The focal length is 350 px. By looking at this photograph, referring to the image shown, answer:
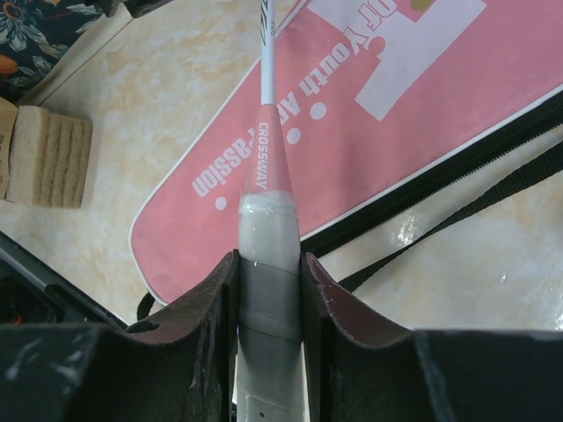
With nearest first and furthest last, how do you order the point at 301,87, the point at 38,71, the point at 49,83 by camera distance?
the point at 301,87 → the point at 38,71 → the point at 49,83

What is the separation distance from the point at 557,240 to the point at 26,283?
50.6 centimetres

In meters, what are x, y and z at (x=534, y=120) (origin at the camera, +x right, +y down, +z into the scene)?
(0.129, -0.048, 0.174)

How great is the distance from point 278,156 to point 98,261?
0.942 feet

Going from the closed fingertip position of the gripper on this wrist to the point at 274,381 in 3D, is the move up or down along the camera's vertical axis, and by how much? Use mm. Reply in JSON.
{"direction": "down", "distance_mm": 40}

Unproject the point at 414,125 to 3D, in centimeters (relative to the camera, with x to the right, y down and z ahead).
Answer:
(7.8, -5.2, 19.9)

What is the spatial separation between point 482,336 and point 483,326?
0.616 feet

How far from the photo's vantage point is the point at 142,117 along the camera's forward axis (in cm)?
33.3

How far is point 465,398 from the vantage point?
0.099 feet

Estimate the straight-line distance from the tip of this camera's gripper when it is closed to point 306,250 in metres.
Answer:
0.087

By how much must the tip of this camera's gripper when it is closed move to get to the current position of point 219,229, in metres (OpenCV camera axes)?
(-0.044, -0.009, 0.117)

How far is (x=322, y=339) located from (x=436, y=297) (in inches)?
6.08

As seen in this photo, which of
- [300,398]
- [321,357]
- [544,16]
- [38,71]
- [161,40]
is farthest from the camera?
[38,71]

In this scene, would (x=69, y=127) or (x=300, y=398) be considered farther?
(x=69, y=127)

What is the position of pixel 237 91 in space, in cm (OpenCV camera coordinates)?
(-3.3, -9.2, 26.0)

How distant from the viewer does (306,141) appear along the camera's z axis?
0.772 feet

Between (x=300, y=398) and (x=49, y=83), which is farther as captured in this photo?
(x=49, y=83)

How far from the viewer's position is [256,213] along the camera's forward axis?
0.448 feet

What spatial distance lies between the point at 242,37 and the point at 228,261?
0.223 meters

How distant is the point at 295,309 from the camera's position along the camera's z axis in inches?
5.16

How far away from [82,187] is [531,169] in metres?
0.397

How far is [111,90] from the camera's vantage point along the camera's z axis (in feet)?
1.179

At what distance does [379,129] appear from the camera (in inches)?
8.24

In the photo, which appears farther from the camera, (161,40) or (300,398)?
(161,40)

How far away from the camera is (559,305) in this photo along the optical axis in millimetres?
174

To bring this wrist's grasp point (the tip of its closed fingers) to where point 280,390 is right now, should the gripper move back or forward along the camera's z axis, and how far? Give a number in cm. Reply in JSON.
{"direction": "back", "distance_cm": 2.5}

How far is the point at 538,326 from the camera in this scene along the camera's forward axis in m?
0.178
